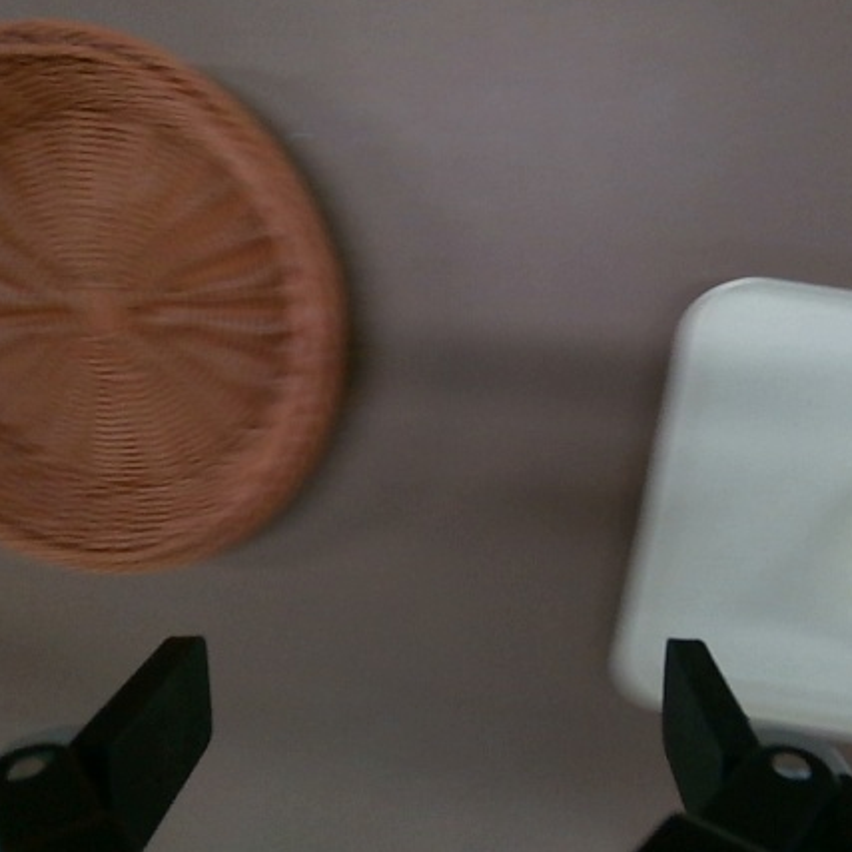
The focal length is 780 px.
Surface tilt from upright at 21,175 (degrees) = 88
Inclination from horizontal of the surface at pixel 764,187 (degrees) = 0
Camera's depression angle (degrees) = 72
